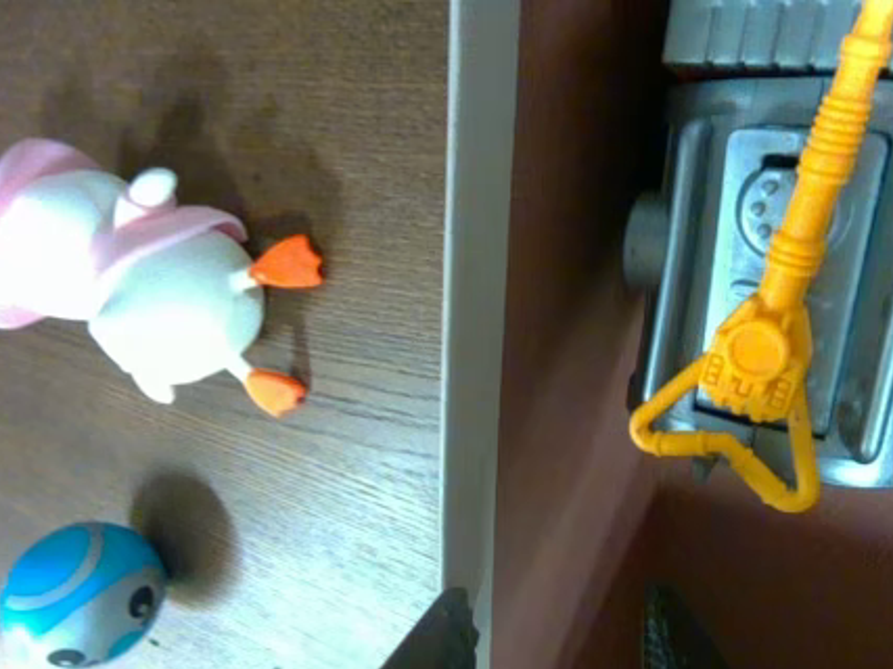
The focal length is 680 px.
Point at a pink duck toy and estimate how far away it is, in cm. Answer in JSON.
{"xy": [80, 243], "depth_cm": 22.0}
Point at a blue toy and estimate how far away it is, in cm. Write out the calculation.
Pixel: (86, 586)
Endpoints: (18, 561), (149, 626)
Apparent size = √((149 - 18)² + (626 - 561)²) = 146 px
Real size ≈ 5.6 cm
Depth = focal length · real size / apparent size = 680 · 5.6 / 146 = 26.1 cm
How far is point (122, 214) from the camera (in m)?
0.208
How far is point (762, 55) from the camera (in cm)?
7.8
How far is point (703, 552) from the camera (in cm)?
17.1
